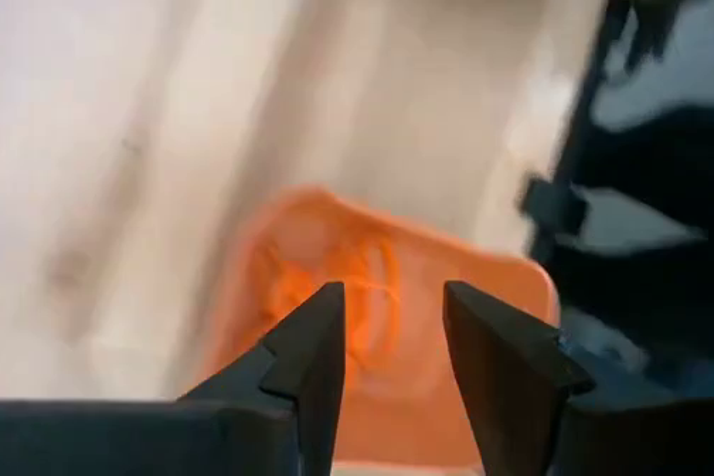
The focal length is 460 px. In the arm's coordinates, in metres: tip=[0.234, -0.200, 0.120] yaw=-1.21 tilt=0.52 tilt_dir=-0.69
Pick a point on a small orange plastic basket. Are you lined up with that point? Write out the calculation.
Small orange plastic basket: pixel (315, 241)
Spot straight below the gripper: (258, 244)
Error right in the image ≈ 0.028 m
Error up in the image ≈ -0.001 m
Image right, in the arm's axes = (cos(yaw), sin(yaw)) = (cos(-1.21), sin(-1.21)) = (0.353, -0.936)
Image up, in the arm's axes = (-sin(yaw), cos(yaw)) = (0.936, 0.353)
Move = error right × image right + error up × image up = 0.028 × (0.353, -0.936) + (-0.001) × (0.936, 0.353) = (0.009, -0.027) m
Goal = tip + move = (0.234, -0.200) + (0.009, -0.027) = (0.243, -0.227) m
Length of the move = √(0.009² + (-0.027)²) = 0.028 m
Lined up (within 0.02 m)? 0.028 ≥ 0.02, so no
